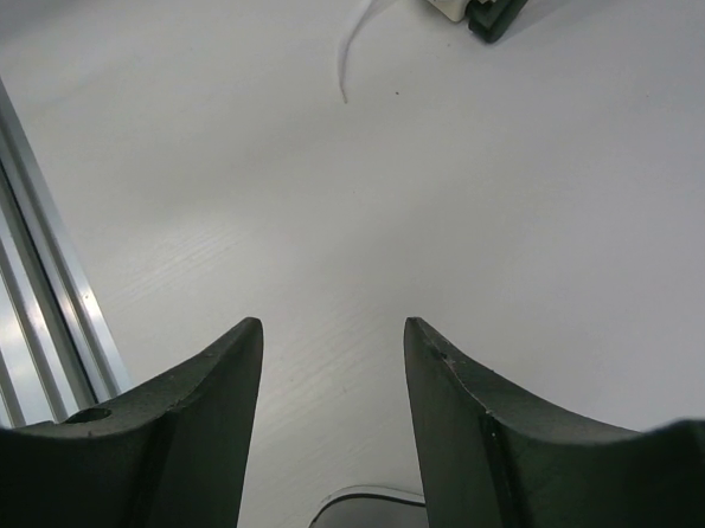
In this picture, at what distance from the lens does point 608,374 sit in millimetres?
308

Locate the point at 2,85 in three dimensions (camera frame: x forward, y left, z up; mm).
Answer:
(424, 327, 167)

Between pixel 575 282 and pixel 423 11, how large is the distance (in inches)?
10.49

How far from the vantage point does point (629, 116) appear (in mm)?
363

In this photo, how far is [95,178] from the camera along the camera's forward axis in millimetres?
386

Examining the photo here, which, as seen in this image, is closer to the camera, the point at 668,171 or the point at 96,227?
the point at 668,171

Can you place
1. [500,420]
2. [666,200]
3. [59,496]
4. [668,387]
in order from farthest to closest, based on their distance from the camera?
[666,200]
[668,387]
[500,420]
[59,496]

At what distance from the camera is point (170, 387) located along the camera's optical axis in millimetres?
88

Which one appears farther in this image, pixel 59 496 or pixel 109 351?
pixel 109 351

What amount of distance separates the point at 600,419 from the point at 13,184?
1.624ft

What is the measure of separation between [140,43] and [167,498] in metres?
0.463

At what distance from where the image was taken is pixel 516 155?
1.183 ft

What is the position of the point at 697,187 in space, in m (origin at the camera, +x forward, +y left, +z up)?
(0.342, -0.252, 0.056)

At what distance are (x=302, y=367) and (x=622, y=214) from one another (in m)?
0.257

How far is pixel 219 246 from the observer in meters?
0.358

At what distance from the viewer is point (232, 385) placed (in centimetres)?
10.7

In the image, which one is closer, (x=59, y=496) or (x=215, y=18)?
(x=59, y=496)

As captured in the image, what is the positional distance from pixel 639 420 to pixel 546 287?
102mm

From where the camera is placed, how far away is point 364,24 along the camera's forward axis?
0.410 meters

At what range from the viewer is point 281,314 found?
1.109 ft

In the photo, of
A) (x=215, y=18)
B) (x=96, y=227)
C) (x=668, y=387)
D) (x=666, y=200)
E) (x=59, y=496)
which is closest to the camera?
(x=59, y=496)

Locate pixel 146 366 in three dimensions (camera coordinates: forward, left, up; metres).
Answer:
(0.334, 0.151, -0.075)

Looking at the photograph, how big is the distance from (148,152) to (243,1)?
0.171 meters
